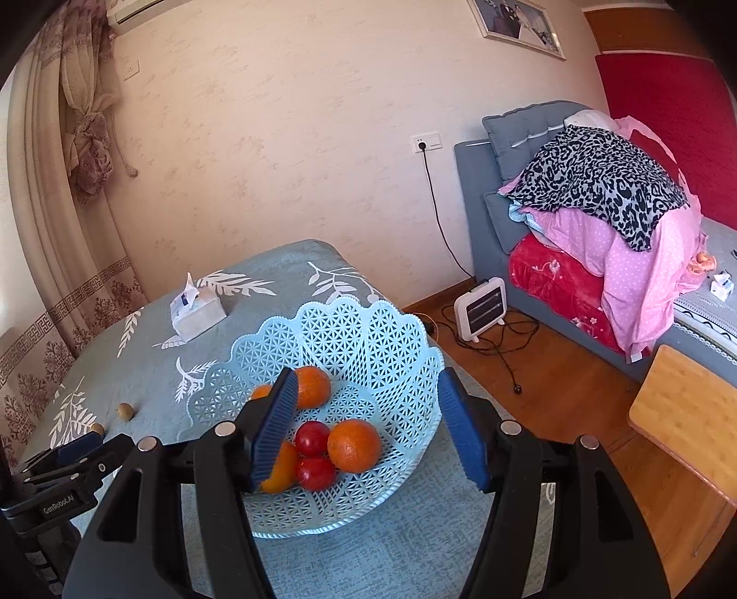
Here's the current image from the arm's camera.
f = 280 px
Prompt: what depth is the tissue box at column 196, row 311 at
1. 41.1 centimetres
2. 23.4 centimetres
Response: 1

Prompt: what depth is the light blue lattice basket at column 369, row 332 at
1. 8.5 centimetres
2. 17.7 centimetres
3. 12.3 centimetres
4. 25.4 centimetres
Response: 4

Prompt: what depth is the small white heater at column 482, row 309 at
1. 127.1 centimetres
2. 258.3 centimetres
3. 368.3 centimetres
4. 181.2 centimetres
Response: 1

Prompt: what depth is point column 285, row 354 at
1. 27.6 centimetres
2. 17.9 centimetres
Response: 1

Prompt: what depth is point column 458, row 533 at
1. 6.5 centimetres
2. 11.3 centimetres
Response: 2

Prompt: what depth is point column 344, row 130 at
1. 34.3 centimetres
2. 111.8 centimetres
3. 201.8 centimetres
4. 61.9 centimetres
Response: 2

